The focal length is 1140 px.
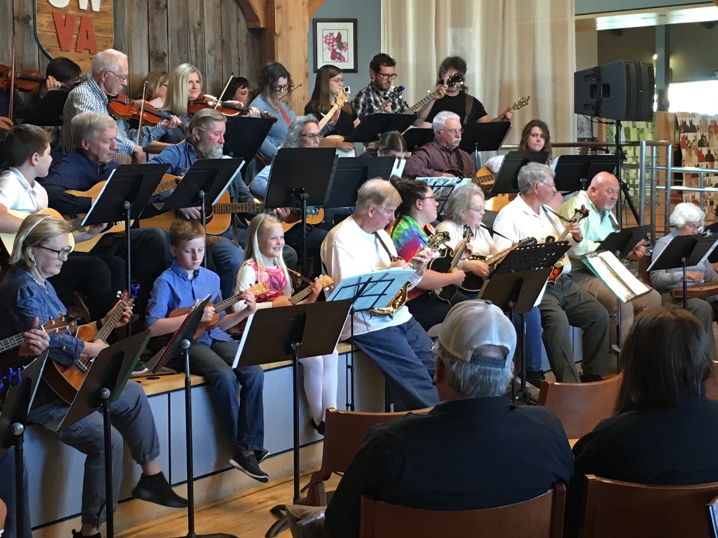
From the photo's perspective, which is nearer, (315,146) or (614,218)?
(315,146)

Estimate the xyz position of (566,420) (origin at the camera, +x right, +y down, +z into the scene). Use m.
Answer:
(0.74, 0.54, 4.08)

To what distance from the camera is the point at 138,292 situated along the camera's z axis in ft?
19.3

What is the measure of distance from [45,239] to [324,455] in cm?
136

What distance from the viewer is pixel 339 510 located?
2668mm

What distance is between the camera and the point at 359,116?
8.51 m

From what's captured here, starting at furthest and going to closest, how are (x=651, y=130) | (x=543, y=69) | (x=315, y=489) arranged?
(x=651, y=130)
(x=543, y=69)
(x=315, y=489)

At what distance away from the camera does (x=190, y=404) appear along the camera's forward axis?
447 centimetres

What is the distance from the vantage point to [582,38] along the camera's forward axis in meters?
15.0

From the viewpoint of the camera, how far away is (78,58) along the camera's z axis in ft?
25.3

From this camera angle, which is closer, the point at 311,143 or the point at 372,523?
the point at 372,523

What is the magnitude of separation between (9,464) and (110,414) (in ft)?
1.33

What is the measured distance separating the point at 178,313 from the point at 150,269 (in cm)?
97

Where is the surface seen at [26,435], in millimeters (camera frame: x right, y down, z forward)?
(-1264, 634, 4340)

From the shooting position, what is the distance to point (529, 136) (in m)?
8.84

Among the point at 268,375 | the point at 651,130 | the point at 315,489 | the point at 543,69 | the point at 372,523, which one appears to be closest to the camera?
the point at 372,523

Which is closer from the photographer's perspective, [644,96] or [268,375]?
[268,375]

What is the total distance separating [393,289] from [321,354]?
0.63 meters

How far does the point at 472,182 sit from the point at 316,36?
657 cm

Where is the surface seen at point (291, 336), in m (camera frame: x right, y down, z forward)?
(-0.26, 0.26, 4.46)

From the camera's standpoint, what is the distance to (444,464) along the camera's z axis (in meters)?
2.60

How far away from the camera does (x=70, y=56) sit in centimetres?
765

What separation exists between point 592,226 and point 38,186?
377 centimetres
